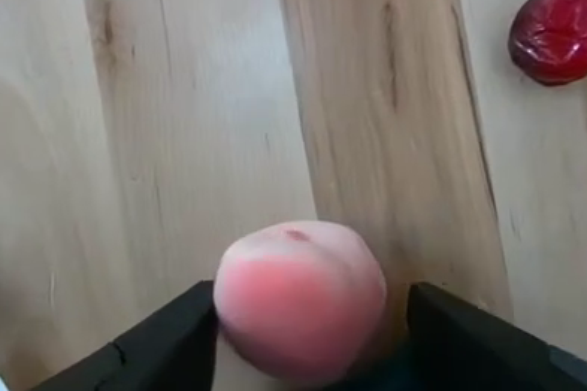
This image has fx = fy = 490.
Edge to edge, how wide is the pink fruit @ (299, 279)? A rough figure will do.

It measures about 3 cm.

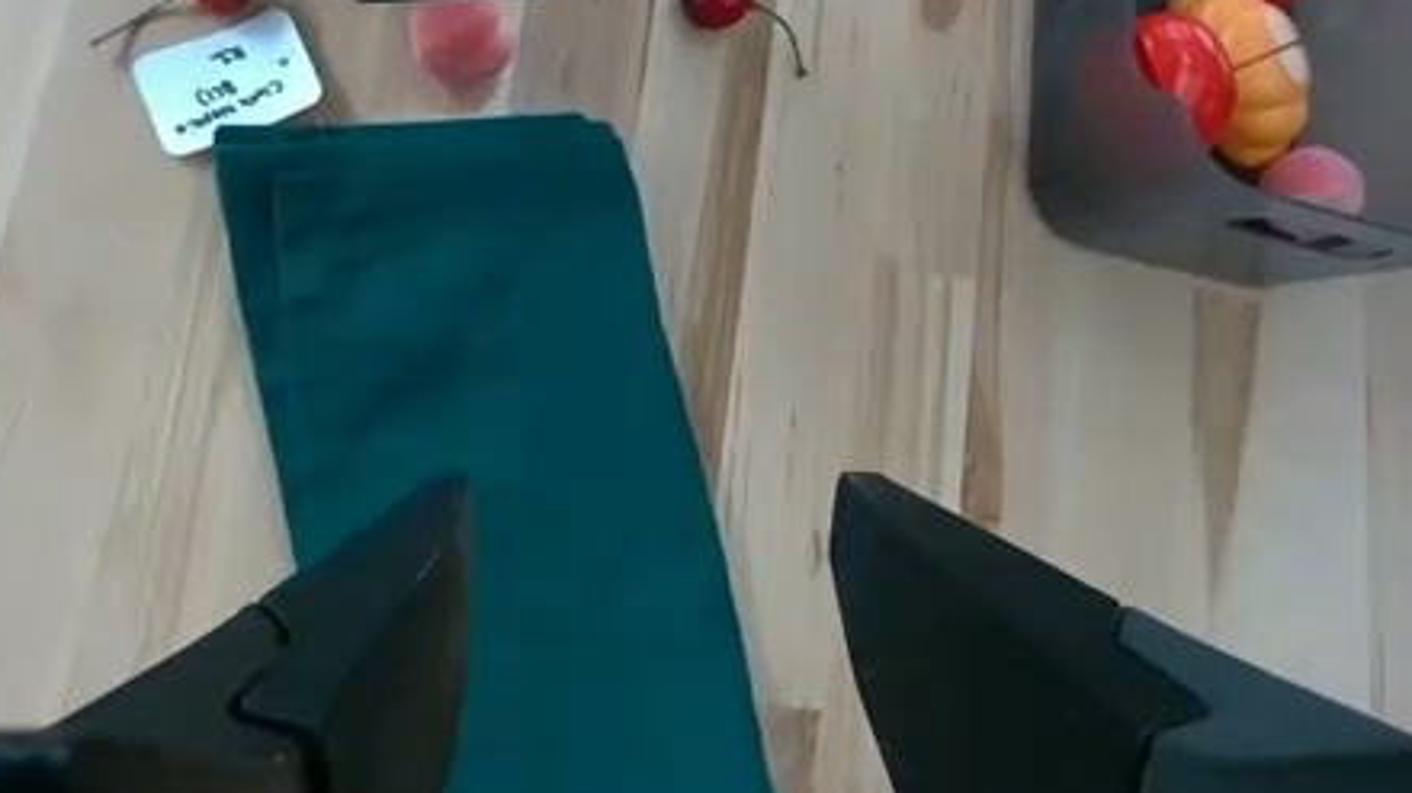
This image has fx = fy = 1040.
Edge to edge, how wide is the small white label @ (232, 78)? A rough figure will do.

It measures about 3 cm.

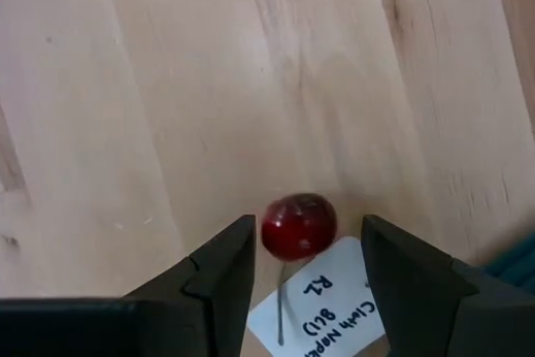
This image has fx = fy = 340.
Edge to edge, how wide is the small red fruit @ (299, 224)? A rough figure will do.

It measures about 2 cm.

